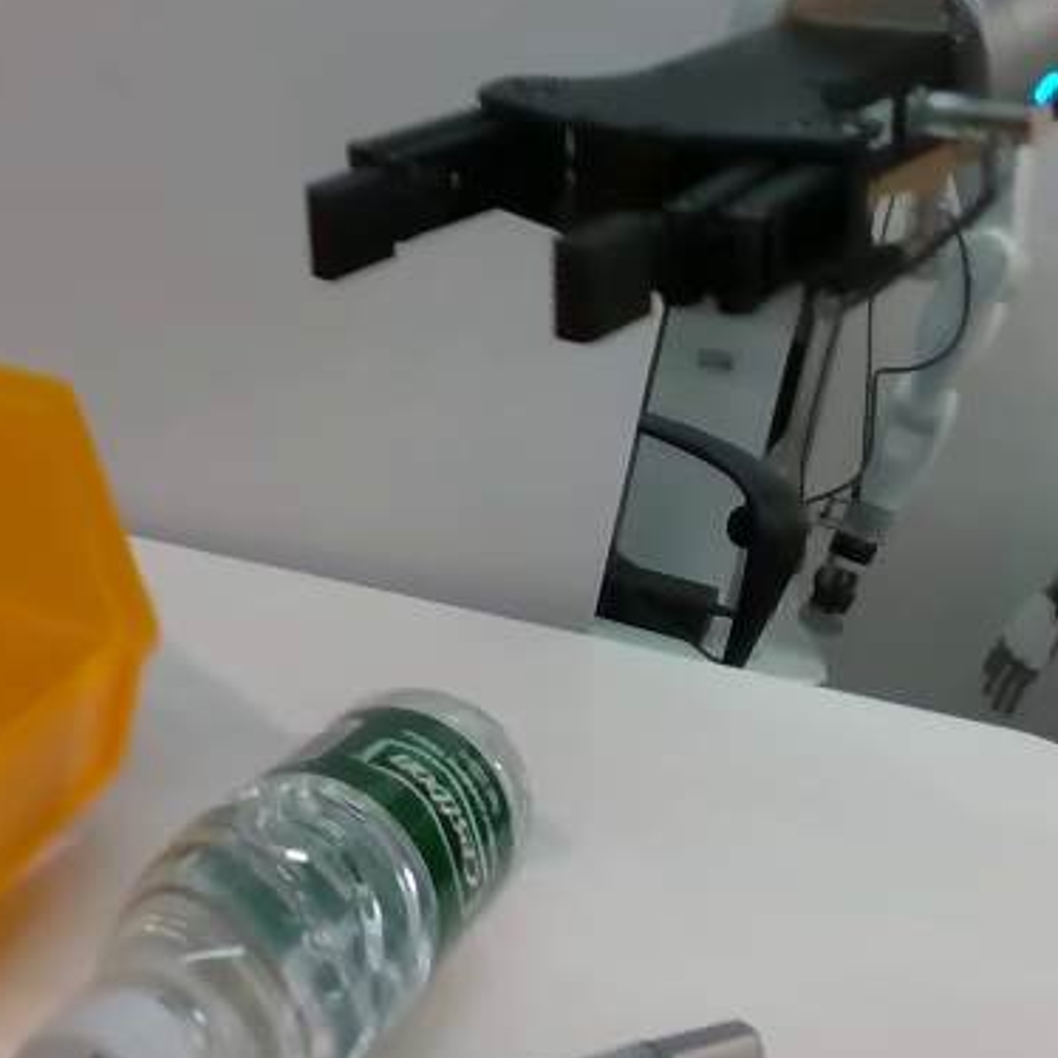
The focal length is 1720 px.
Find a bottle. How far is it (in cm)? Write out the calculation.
Location: (284, 932)
Opposite edges: (172, 842), (378, 1037)
Apparent size = sqrt((378 - 172)^2 + (1037 - 842)^2) = 284 px
Actual size: about 5.8 cm
Depth = focal length * actual size / apparent size = 1720 * 5.8 / 284 = 35.1 cm
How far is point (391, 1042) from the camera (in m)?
0.390
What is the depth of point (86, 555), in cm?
43.6
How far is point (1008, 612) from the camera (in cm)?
268.0
